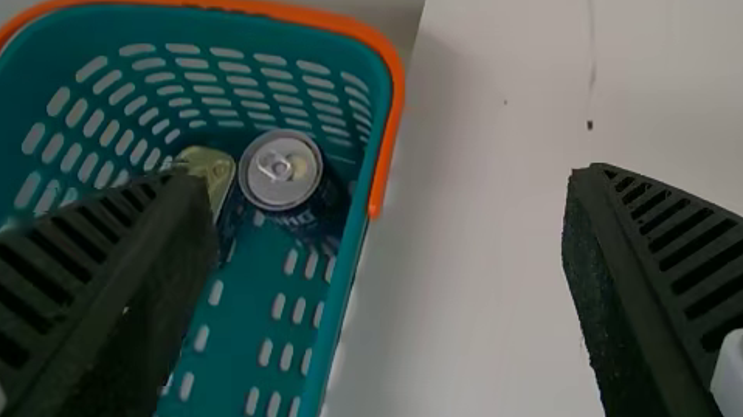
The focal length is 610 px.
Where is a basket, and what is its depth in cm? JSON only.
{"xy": [121, 79], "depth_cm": 46.3}
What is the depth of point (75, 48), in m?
0.42
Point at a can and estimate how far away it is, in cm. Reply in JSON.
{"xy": [286, 177], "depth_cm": 38.3}
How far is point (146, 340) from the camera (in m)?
0.09
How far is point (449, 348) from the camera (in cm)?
35.4
